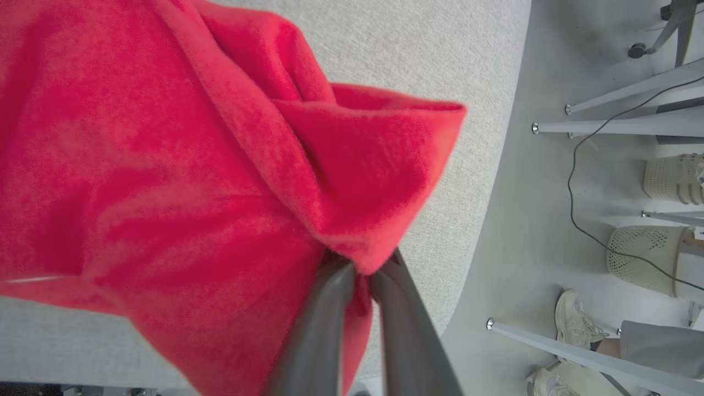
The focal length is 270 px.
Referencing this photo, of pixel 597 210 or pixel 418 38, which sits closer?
pixel 418 38

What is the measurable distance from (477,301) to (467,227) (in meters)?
0.867

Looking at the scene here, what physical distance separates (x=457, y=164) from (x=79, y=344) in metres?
0.267

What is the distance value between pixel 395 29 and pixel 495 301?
1094mm

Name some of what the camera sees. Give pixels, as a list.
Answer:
- black cable (571, 192)
- garment (219, 164)

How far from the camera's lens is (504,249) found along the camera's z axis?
1.001 m

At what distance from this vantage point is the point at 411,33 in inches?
7.43

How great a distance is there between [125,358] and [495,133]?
1.039 feet

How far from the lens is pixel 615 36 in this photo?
1.268 m

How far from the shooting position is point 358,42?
0.554ft

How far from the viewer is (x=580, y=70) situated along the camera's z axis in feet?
3.759

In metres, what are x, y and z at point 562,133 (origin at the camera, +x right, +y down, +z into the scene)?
(0.889, -0.265, 1.105)

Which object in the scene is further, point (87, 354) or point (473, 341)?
point (473, 341)

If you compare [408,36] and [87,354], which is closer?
[87,354]

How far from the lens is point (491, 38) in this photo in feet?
0.778

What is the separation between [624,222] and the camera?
1.343 metres

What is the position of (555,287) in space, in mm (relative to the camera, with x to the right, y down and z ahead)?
(895, 397, 1151)

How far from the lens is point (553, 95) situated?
42.17 inches
